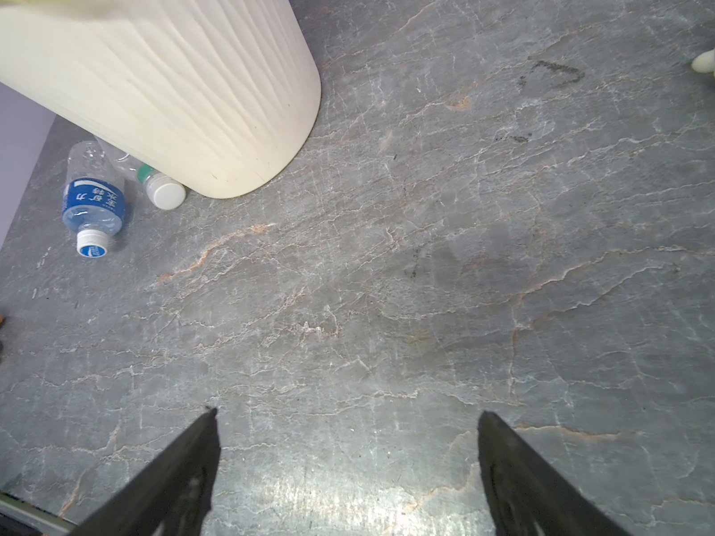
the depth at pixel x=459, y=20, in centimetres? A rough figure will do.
32 centimetres

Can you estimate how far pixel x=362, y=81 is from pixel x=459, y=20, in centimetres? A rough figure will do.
11 centimetres

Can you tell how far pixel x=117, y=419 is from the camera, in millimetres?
326 millimetres

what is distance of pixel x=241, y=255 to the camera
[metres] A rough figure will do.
0.33 metres

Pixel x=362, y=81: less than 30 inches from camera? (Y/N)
Y

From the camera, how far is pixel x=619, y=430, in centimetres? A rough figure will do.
19 centimetres

